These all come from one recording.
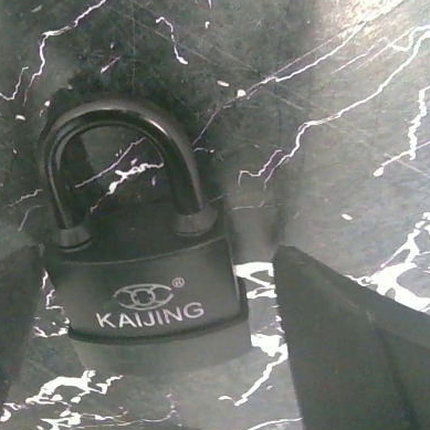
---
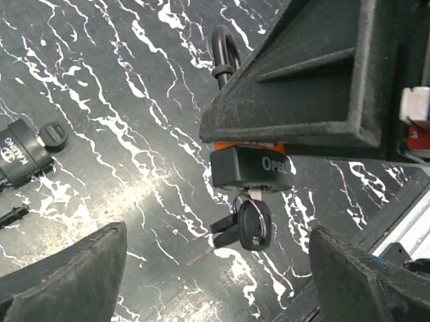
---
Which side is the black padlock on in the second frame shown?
left

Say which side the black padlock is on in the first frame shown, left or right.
left

